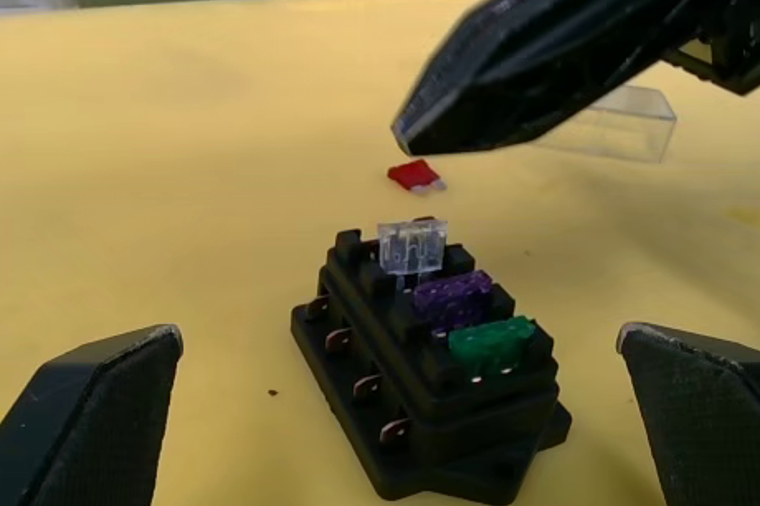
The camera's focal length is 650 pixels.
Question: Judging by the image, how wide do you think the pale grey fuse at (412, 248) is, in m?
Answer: 0.017

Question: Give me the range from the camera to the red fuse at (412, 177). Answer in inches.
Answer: 10.4

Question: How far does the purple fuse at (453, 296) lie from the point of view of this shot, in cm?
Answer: 15.3

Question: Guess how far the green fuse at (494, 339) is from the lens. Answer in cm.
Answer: 14.2

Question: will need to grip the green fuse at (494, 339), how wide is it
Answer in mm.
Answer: 11

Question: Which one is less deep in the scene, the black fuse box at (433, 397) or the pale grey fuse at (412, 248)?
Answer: black fuse box

